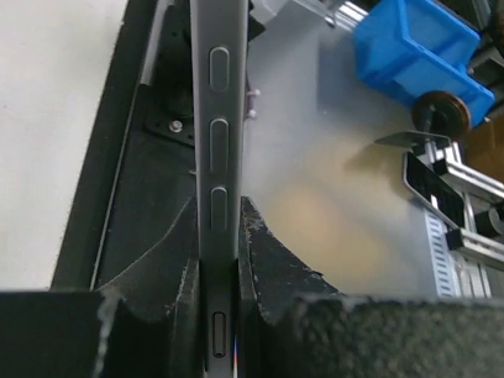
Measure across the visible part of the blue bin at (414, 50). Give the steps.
True span: about 24.7 cm
Edge pixels: (366, 18), (490, 108)
Apparent span = sqrt((490 - 366)^2 + (108 - 18)^2) = 153 px
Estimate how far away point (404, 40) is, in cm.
70.0
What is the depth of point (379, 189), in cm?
69.9
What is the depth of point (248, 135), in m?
0.603
